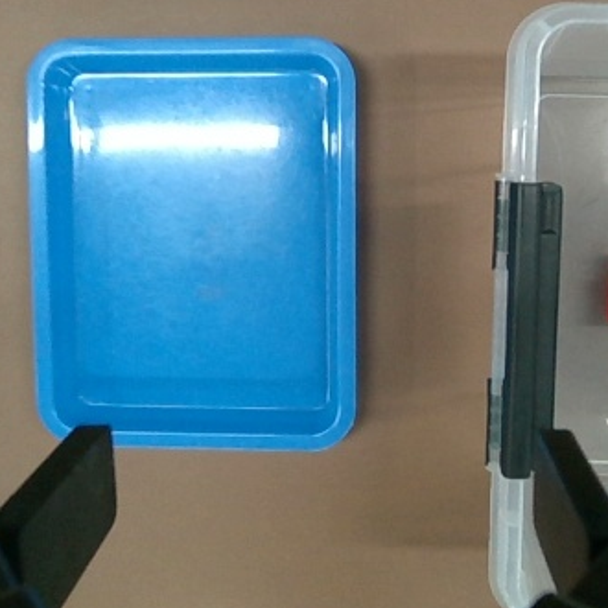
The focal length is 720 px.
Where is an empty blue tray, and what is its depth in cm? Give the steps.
Location: (50, 233)
Edge pixels: (191, 40), (194, 449)
Size in the image = sqrt((194 - 191)**2 + (449 - 40)**2) = 409 px
True size ~ 33.2 cm
Depth = focal length * true size / size in the image = 720 * 33.2 / 409 = 58.4 cm
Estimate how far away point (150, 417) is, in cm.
60.2
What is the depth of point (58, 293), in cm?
59.1
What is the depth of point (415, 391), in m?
0.602
